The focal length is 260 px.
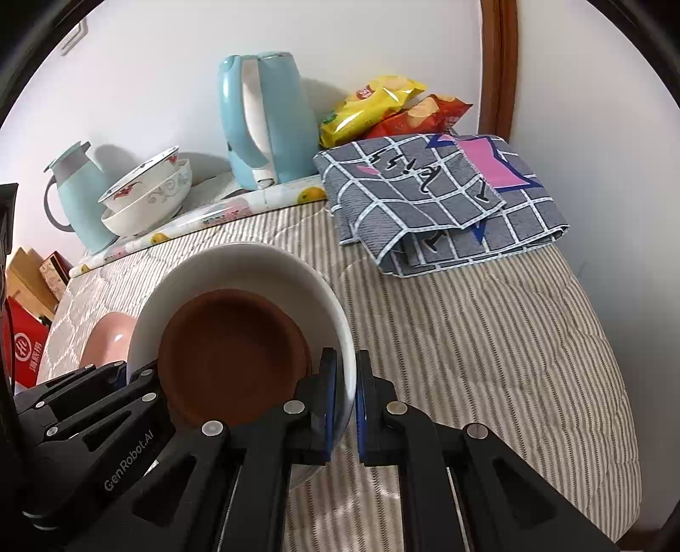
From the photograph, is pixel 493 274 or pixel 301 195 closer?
pixel 493 274

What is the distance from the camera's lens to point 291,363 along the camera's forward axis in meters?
0.115

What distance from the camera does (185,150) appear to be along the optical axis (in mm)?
400

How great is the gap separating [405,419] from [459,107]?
40.0 centimetres

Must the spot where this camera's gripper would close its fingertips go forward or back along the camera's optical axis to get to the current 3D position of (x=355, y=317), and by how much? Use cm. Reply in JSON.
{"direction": "forward", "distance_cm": 9.7}

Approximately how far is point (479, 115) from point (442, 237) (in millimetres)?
413

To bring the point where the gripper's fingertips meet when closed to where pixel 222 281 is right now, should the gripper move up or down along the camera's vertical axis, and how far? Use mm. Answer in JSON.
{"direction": "up", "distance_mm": 41}

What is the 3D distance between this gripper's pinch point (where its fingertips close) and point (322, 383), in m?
0.040

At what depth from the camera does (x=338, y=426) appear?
0.286 ft

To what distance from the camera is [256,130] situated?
0.279m

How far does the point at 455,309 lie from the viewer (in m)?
0.218

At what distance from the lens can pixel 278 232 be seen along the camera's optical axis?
1.012ft

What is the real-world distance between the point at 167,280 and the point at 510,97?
23.77 inches

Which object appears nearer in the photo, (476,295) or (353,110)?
(476,295)

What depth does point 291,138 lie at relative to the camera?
1.011ft

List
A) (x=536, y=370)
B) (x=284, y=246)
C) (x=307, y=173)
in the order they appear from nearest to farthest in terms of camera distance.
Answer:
1. (x=536, y=370)
2. (x=284, y=246)
3. (x=307, y=173)

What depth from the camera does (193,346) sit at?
0.113 meters

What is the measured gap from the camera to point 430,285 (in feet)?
0.774

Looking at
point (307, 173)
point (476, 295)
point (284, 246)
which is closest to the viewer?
point (476, 295)

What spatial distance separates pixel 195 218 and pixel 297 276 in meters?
0.289

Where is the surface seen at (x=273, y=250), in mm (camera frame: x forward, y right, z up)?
(125, -35, 19)

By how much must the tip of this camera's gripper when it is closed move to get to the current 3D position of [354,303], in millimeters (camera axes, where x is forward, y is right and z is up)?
(106, 7, 24)

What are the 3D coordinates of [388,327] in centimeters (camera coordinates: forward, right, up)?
(21.7, 3.6, -3.2)

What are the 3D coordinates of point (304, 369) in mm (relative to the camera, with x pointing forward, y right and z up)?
(113, -18, -36)

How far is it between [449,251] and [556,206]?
0.157 metres

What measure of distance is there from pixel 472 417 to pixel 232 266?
0.632ft

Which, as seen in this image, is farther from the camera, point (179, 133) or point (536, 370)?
point (179, 133)
